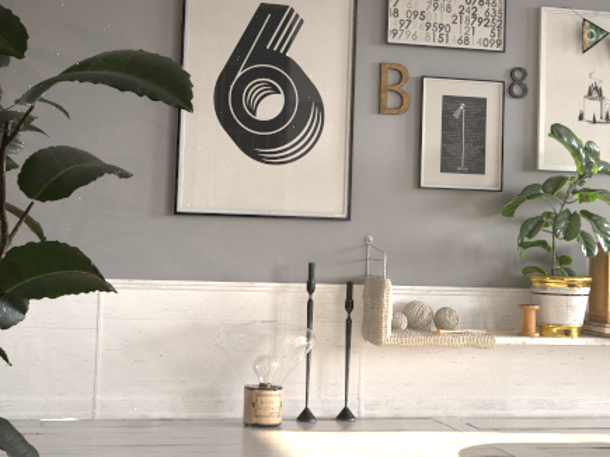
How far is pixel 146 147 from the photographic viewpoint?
18.0 feet

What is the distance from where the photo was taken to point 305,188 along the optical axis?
18.5ft

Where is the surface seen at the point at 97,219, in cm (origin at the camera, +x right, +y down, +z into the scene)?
(-90, -4, 545)

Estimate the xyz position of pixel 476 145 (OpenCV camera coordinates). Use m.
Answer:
(0.81, -0.39, 5.83)

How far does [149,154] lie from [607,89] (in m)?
2.25

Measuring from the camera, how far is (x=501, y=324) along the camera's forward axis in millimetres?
5875

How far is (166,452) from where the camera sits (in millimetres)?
4659

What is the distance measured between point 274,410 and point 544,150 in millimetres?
1813

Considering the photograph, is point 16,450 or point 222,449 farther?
point 222,449

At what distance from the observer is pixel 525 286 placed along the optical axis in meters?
5.91

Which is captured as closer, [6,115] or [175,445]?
[6,115]

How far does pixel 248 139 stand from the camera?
5.58 meters

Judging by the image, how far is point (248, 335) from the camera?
516 centimetres

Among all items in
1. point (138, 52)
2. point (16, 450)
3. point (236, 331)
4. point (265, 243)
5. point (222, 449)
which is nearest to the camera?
point (138, 52)

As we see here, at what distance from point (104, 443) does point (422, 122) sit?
2.09 meters

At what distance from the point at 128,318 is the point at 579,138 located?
2.30m

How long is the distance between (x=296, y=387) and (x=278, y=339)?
57 cm

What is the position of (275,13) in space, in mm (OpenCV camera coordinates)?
(-134, -981, 5604)

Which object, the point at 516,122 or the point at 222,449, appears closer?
the point at 222,449

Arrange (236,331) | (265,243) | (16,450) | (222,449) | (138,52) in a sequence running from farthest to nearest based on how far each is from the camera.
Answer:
1. (265,243)
2. (236,331)
3. (222,449)
4. (16,450)
5. (138,52)

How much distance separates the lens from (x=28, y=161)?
1873mm

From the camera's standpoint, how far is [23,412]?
211 inches

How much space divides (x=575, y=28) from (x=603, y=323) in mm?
1423
